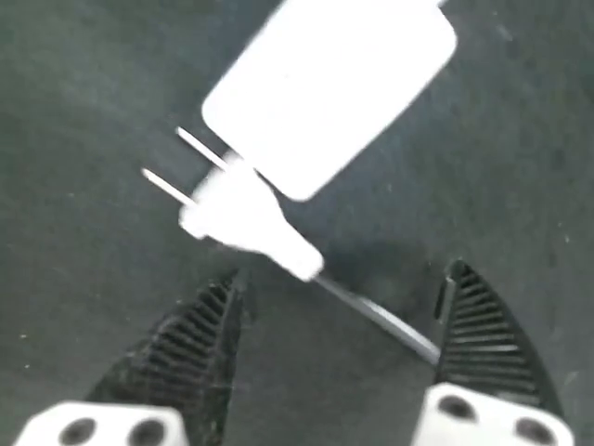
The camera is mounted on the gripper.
Q1. If you measured straight from the spot at pixel (138, 134) to the spot at pixel (194, 242) with a ruler, what would you get in inches? Return JSON.
A1. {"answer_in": 1.4}

Q2. If you measured straight from the spot at pixel (414, 229) to the spot at pixel (121, 78) with a ruler, what would you get in inches? Return JSON.
A2. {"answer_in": 3.6}

Q3. If you measured straight from the spot at pixel (298, 150) to the spot at pixel (388, 159) with a ruler, what would you get in inches? Return JSON.
A3. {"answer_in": 1.0}

Q4. the depth at the spot at pixel (298, 150) in inches? Return JSON.
A4. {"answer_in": 4.4}

Q5. From the camera's viewpoint, is the spot at pixel (121, 78) closer in than the spot at pixel (414, 229)? Return JSON.
A5. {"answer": true}

Q6. Ranking the spot at pixel (388, 159) and the spot at pixel (39, 354) by distance from the camera, which comes out farther? Return JSON.
A6. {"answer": "spot at pixel (39, 354)"}

